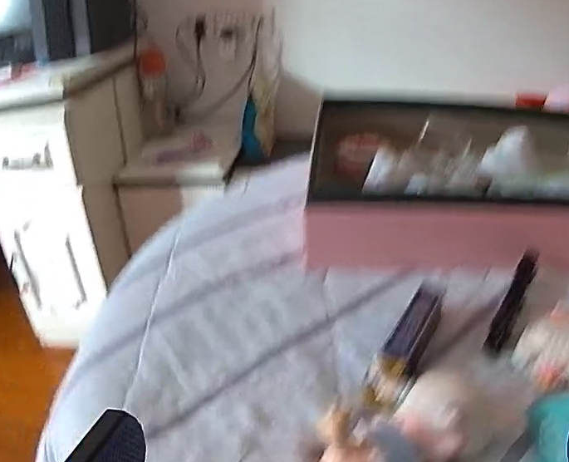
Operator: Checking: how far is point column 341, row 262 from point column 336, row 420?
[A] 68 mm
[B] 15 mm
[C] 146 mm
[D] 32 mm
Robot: C
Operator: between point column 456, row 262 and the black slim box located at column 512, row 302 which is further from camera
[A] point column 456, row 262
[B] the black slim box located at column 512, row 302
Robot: A
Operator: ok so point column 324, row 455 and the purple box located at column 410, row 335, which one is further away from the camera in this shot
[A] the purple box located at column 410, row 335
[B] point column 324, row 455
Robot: A
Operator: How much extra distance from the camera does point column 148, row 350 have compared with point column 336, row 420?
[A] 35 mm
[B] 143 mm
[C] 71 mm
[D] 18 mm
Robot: C
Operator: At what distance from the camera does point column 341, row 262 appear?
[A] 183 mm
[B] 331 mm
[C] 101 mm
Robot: B
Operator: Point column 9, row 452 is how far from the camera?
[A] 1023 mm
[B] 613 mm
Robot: A
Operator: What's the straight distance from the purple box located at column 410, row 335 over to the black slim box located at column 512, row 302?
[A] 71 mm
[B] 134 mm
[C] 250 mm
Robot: A
